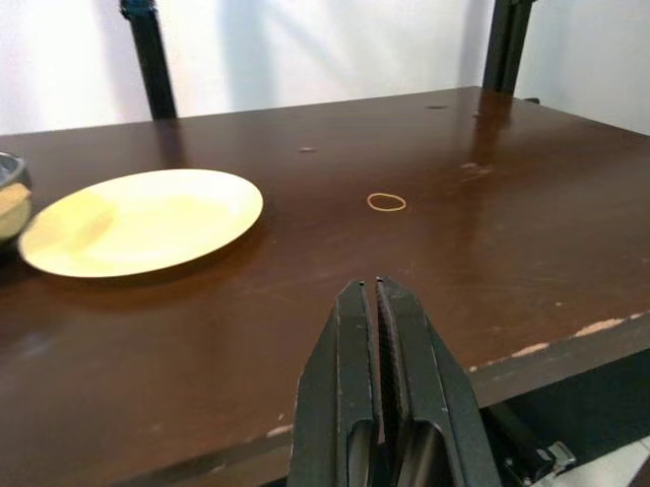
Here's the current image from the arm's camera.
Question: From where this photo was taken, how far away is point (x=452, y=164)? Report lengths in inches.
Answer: 19.3 in

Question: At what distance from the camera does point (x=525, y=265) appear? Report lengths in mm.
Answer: 308 mm

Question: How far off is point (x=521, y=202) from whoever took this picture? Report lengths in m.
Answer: 0.396 m

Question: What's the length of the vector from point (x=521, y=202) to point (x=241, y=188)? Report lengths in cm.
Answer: 27.0 cm

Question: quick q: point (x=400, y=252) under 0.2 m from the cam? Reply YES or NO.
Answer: NO

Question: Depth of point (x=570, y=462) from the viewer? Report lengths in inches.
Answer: 30.2 in

